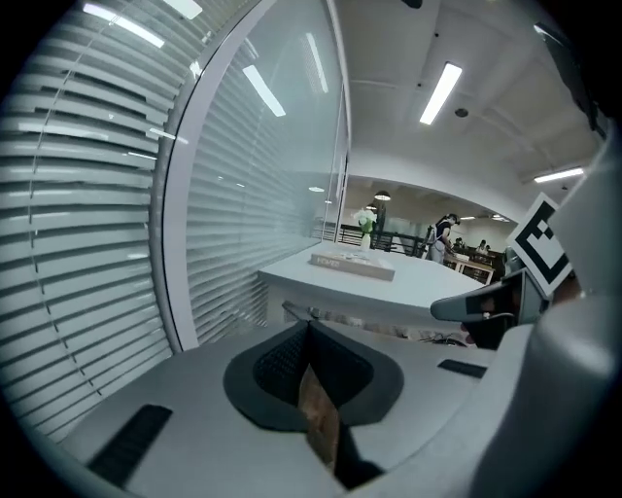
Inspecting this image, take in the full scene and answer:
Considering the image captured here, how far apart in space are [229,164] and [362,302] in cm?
38.4

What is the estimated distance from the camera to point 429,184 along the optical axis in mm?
2433

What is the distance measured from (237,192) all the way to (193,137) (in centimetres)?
13.8

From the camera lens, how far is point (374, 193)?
393.2 cm

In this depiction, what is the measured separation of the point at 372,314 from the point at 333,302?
9.6cm

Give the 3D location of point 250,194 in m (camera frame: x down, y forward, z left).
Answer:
(-0.130, 0.307, 0.130)

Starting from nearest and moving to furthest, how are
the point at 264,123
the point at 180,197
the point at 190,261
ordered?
1. the point at 180,197
2. the point at 190,261
3. the point at 264,123

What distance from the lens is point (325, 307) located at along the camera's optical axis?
13.44 inches

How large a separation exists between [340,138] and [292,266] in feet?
4.861

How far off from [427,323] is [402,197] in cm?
448.0

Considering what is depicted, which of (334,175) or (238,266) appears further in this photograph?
(334,175)

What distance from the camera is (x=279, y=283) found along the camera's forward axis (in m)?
0.356

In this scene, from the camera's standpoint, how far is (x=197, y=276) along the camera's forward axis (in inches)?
8.52

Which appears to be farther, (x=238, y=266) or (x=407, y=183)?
(x=407, y=183)

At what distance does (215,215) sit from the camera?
23.2 cm

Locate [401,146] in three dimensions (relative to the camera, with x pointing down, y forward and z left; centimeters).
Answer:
(-226.3, 242.6, -202.8)

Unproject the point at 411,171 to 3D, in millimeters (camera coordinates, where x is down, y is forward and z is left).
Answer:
(-1699, 2504, -2213)

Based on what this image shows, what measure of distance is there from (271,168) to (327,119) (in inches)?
28.33

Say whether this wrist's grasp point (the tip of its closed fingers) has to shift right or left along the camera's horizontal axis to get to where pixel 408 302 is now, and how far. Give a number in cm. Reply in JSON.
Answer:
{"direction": "right", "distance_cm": 21.6}

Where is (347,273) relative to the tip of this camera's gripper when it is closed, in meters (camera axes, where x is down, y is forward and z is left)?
(0.016, 0.325, -0.114)

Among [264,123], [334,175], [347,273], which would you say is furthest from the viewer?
[334,175]

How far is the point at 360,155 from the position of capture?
2.771m

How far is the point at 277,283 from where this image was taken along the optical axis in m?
0.361

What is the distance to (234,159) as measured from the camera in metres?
0.237

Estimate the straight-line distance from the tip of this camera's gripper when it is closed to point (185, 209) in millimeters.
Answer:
206

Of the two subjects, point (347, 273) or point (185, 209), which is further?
point (347, 273)

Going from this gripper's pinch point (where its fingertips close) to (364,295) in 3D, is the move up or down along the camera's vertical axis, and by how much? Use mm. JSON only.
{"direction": "down", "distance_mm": 43}
